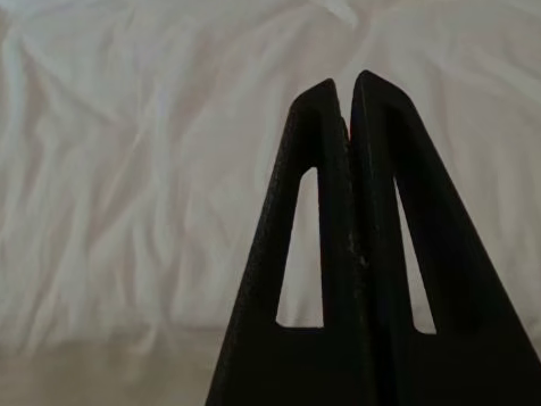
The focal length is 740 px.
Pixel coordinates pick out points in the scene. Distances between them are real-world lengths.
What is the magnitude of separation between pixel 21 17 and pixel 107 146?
0.181 meters

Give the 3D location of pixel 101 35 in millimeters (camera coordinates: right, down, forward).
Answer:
(-135, -134, 579)

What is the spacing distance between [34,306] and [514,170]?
31.2cm

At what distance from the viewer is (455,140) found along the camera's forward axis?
49.3 centimetres

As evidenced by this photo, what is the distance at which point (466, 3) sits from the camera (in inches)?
23.79

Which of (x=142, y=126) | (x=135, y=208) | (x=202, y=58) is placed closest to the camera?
(x=135, y=208)

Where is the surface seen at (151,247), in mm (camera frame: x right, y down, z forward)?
(-73, 26, 457)

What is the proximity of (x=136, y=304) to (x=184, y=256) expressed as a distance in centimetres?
3.9

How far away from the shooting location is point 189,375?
46.3cm

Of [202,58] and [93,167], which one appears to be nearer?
[93,167]

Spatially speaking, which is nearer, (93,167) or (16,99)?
(93,167)

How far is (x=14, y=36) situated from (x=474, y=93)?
36.1cm

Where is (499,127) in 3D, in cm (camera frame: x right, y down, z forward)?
(15.6, -5.2, 50.1)

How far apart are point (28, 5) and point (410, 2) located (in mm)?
323

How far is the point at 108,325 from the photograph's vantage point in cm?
44.5

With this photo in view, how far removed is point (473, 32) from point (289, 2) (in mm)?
153

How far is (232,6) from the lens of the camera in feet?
1.995

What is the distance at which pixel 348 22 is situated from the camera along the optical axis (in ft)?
1.936

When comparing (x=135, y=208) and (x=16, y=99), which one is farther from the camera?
(x=16, y=99)

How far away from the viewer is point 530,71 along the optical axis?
0.540 meters

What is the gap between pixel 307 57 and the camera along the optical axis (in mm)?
556

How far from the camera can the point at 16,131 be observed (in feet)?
1.670

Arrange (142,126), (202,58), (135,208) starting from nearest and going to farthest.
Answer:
(135,208), (142,126), (202,58)
